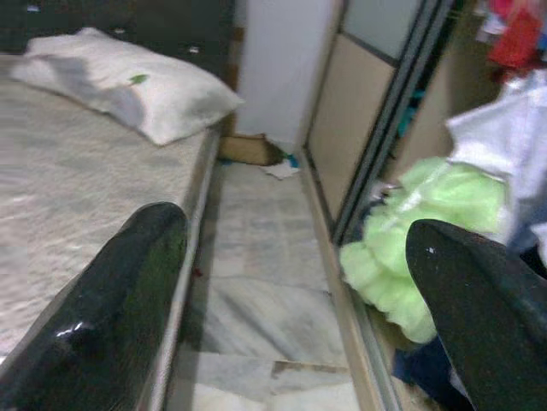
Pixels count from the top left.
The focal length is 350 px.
how far away is point x=193, y=185 from the camera in this shot
That's 814 mm.
Camera distance of point x=54, y=145?
It's roughly 818 mm from the lens.
Any idea how far point x=523, y=85 is from point x=415, y=393?
Roughly 737 mm in a straight line.
Point x=523, y=85 or point x=415, y=393: which one is farther away from the camera?
Point x=415, y=393 is the farther one.
How much distance separates the camera from point x=196, y=312?
That's 1016 mm.
